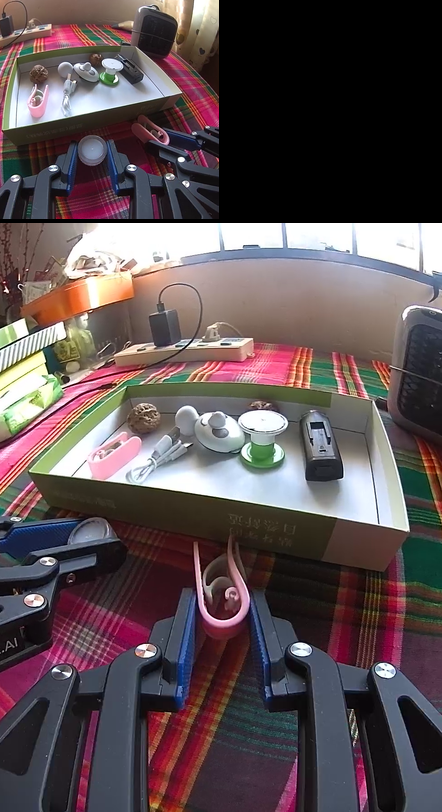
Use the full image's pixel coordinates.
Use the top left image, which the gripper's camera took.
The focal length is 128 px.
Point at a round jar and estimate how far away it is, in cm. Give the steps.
Position in the image: (92, 150)
Endpoints: (92, 134), (92, 165)
Span in pixels = 165 − 134 = 31 px
Real span ≈ 2.9 cm
Distance from the camera = focal length × real span ÷ span in pixels = 128 × 2.9 ÷ 31 = 12.0 cm
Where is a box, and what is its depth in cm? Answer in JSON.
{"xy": [41, 134], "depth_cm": 12.2}
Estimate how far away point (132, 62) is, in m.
0.26
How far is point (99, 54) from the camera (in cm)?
22.9
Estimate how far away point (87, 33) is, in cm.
36.3
